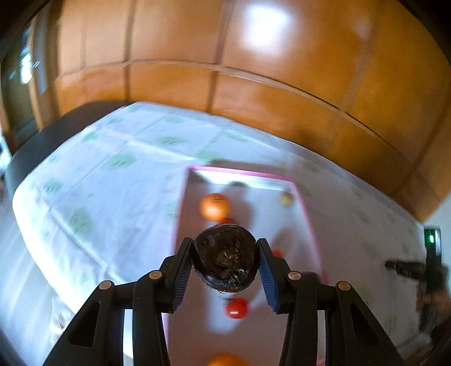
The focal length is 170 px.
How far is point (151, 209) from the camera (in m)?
0.237
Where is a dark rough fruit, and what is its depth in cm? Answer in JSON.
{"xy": [226, 256], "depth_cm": 9.7}
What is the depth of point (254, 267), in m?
0.097
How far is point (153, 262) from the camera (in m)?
0.185
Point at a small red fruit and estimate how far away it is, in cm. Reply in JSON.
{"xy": [237, 307], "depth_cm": 14.7}
